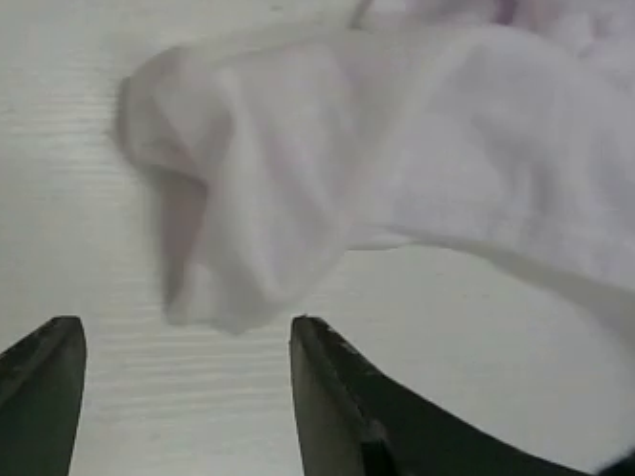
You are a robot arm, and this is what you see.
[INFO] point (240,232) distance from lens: 0.27 meters.
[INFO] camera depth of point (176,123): 0.26 meters.
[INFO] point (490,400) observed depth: 0.33 meters.
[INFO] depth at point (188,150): 0.27 meters.
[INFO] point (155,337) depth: 0.26 meters.
